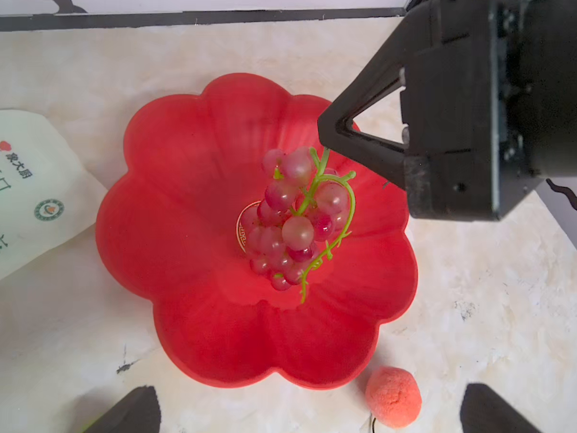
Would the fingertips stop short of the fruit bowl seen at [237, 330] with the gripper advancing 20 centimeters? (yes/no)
no
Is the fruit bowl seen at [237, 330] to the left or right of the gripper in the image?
left
